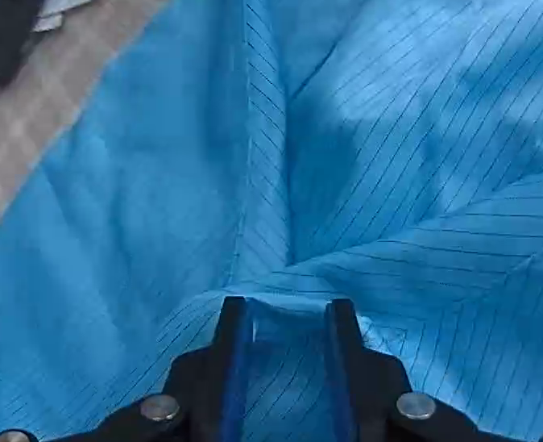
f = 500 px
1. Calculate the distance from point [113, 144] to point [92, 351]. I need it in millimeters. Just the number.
80
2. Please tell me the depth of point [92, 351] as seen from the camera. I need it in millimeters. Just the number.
171
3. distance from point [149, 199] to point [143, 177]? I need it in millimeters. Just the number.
9
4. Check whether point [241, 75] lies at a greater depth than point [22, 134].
No
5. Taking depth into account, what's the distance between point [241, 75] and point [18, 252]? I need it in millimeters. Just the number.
125
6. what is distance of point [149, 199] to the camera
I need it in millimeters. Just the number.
173
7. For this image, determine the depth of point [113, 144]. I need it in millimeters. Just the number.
187
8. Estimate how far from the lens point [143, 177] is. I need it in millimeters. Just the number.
176
